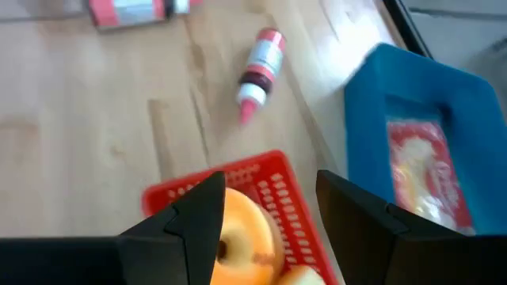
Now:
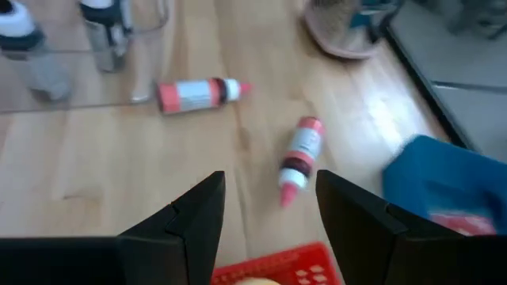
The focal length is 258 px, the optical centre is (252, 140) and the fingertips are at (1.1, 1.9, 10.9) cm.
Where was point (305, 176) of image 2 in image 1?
[265, 92]
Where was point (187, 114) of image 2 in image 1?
[128, 30]
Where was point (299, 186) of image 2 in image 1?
[258, 102]
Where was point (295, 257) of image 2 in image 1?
[256, 167]
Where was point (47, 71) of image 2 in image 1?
out of view
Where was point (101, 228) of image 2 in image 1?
[42, 158]
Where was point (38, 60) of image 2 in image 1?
out of view
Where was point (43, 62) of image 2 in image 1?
out of view
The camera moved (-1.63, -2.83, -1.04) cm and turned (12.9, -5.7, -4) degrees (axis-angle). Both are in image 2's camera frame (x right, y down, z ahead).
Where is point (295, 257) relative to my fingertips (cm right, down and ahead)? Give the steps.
In image 1: (256, 167)
Lens distortion: small, but there's too little parallax to triangulate reliably
Depth ≈ 21.8 cm
Right of the camera = (x - centre x) * depth / focal length = (295 - 252) * 21.8 / 258 = 3.6 cm
Down from the camera = (y - centre y) * depth / focal length = (257 - 140) * 21.8 / 258 = 9.9 cm
Offset = (right, down, depth) - fingertips = (3.6, 9.9, 21.8) - (1.1, 1.9, 10.9) = (2.5, 8.0, 10.9) cm
Between the fingers? no
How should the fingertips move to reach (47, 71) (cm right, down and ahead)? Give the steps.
In image 1: out of view, so can't triangulate
Depth ≈ 24.3 cm
Right of the camera ≈ -19.7 cm
Down from the camera ≈ -6.6 cm
Offset = (right, down, depth) - fingertips = (-19.7, -6.6, 24.3) - (1.1, 1.9, 10.9) = (-20.8, -8.5, 13.4) cm
Between the fingers? no
